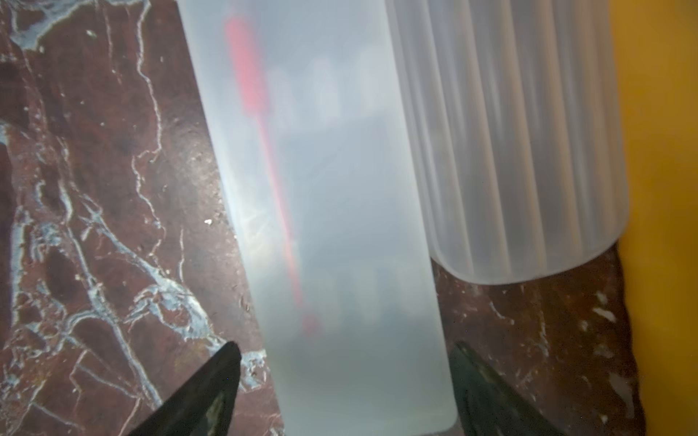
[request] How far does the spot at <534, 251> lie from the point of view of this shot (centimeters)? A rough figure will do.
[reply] 9 cm
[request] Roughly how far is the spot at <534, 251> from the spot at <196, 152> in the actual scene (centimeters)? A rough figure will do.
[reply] 15 cm
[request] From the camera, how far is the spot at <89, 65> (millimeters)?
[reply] 108 mm
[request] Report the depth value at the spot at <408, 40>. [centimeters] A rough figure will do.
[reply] 9 cm
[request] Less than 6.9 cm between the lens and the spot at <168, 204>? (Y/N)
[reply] N
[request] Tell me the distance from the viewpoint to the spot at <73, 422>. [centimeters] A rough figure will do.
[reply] 13 cm
